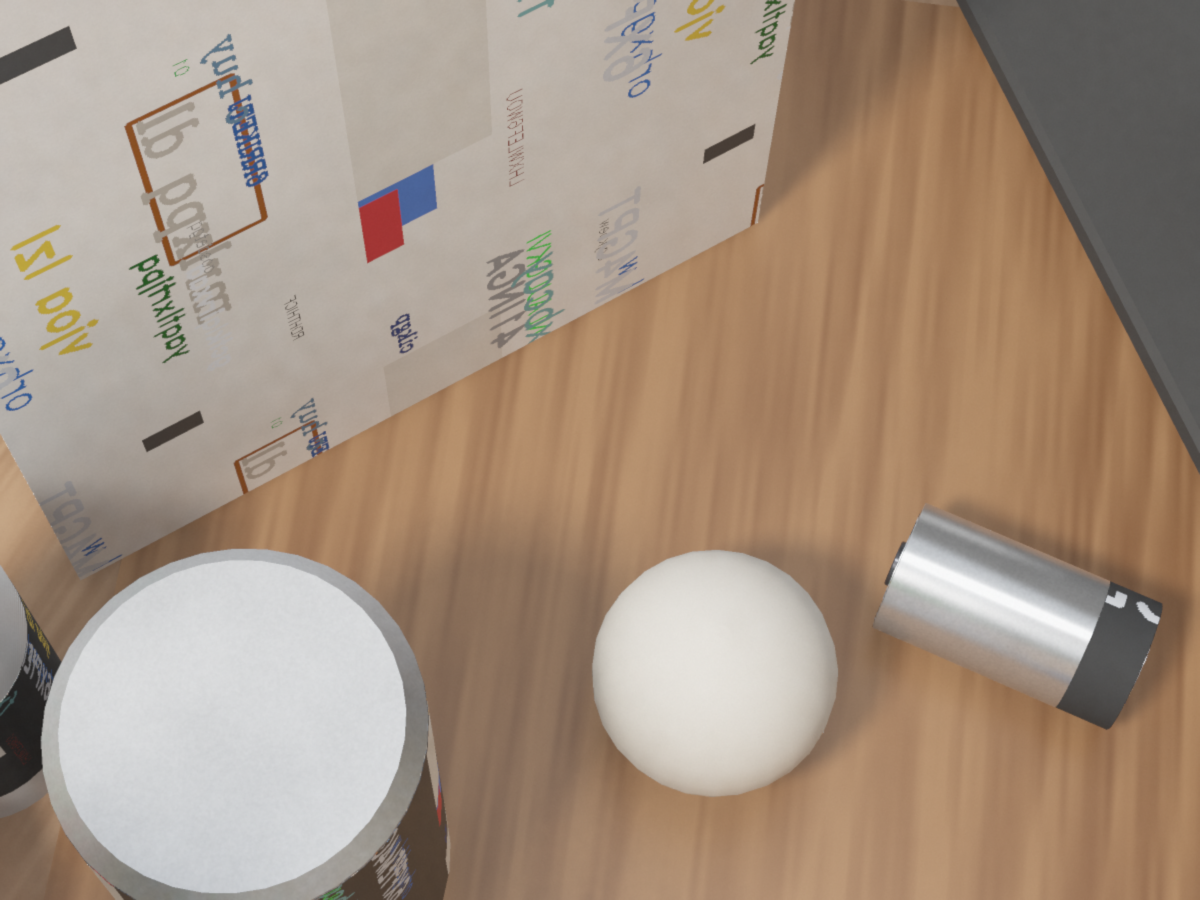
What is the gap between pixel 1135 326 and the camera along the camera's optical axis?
1.900 feet

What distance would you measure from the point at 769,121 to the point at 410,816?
20.9 centimetres

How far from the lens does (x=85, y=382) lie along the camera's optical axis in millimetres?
474

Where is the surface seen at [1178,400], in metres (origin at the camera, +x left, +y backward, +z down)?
(-0.148, -0.570, -0.013)

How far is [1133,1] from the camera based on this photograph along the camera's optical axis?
0.618 metres

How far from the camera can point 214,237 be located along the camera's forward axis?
1.491ft

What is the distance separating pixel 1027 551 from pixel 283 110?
8.32 inches

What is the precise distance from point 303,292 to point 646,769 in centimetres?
13.2

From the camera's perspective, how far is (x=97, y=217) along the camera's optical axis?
426mm

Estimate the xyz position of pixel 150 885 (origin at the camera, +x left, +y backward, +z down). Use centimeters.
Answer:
(8.3, -41.4, 8.1)

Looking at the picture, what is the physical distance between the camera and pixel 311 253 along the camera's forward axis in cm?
48.1

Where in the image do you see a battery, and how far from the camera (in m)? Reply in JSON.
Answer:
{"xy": [1018, 616], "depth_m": 0.521}

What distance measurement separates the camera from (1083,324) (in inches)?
23.16

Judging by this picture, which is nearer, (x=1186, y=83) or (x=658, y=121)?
(x=658, y=121)

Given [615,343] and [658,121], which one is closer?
[658,121]

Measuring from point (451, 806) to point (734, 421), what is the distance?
0.405 feet

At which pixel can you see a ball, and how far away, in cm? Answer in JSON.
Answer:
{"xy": [714, 673], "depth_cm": 48.9}

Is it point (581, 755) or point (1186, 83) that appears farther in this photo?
point (1186, 83)

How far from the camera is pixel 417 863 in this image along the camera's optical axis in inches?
18.13
